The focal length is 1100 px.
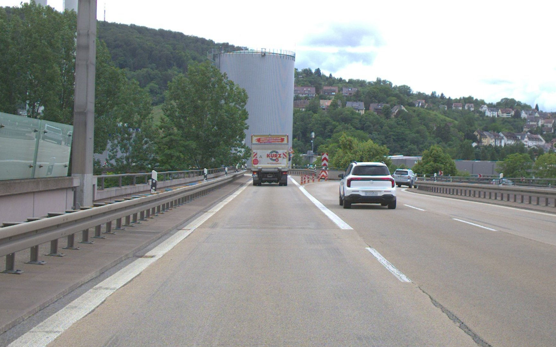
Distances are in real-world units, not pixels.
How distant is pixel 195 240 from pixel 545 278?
8721mm

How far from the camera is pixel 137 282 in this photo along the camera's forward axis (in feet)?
45.4

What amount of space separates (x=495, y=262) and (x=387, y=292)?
4862 millimetres

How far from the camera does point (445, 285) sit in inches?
547

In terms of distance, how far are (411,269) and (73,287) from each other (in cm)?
552

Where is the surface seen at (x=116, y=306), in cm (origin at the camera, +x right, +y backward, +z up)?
(-168, -1144, -137)

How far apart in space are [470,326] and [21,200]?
30.0ft

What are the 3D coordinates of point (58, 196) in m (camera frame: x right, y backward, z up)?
(-4.02, -20.12, -0.41)

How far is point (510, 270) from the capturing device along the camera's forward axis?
1604cm

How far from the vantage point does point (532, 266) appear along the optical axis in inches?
653

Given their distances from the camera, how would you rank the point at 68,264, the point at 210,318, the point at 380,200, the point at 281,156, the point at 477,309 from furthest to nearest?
the point at 281,156 → the point at 380,200 → the point at 68,264 → the point at 477,309 → the point at 210,318

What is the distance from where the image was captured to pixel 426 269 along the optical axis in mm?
15982

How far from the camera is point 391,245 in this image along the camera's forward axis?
20912 mm

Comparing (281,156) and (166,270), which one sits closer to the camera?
(166,270)

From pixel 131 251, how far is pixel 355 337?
28.4 ft

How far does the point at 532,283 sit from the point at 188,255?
622cm

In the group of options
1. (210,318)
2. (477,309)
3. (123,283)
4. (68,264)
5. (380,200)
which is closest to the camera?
(210,318)

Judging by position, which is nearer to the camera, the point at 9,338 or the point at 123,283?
the point at 9,338

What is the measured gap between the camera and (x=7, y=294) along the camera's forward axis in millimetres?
11609

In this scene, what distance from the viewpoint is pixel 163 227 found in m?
25.1

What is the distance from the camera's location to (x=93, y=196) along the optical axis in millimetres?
22942

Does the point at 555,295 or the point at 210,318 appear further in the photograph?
the point at 555,295

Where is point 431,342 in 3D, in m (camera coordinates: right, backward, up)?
(1.30, -9.26, -1.42)
